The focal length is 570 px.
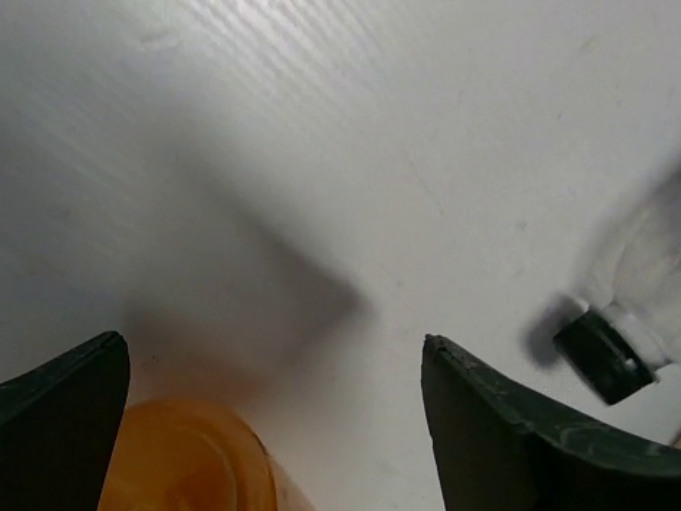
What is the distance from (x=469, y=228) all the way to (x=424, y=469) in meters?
0.10

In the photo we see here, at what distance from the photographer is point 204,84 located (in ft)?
0.42

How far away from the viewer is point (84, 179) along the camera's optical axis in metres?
0.13

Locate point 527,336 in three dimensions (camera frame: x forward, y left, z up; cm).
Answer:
(21.0, -6.7, -2.9)

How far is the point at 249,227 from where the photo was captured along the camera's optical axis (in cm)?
14.8

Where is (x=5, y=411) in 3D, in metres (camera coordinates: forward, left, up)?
(0.086, 0.054, -0.025)

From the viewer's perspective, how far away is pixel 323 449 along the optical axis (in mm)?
194

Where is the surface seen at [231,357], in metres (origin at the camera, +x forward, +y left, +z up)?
(0.163, 0.032, -0.030)

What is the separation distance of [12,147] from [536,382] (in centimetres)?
19.4

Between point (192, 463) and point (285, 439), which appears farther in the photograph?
point (285, 439)

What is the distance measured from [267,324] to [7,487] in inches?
3.48

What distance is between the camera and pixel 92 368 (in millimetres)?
118

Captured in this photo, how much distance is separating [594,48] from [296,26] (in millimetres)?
88

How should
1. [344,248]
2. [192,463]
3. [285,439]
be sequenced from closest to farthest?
[192,463] → [344,248] → [285,439]

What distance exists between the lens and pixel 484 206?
6.93 inches

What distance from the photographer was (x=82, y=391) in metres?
0.11

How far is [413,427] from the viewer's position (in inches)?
8.16

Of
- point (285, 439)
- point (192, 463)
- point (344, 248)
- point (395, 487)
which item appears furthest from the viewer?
point (395, 487)

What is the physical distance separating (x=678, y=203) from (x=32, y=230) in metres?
0.19

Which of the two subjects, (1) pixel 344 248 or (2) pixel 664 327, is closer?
(1) pixel 344 248

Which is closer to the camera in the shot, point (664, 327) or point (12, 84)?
point (12, 84)

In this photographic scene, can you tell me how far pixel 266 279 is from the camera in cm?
15.7

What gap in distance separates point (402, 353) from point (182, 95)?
108 mm
